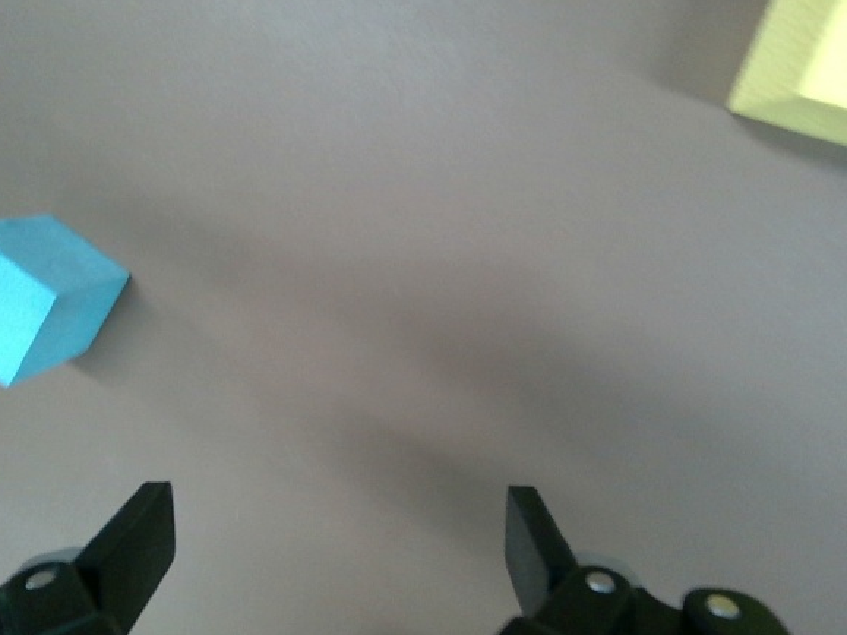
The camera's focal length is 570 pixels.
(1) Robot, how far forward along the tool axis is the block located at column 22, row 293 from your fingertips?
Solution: 116 mm
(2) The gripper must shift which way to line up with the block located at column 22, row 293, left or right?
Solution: Left
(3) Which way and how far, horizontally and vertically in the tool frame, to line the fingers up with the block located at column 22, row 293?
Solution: Left: 163 mm, then up: 46 mm
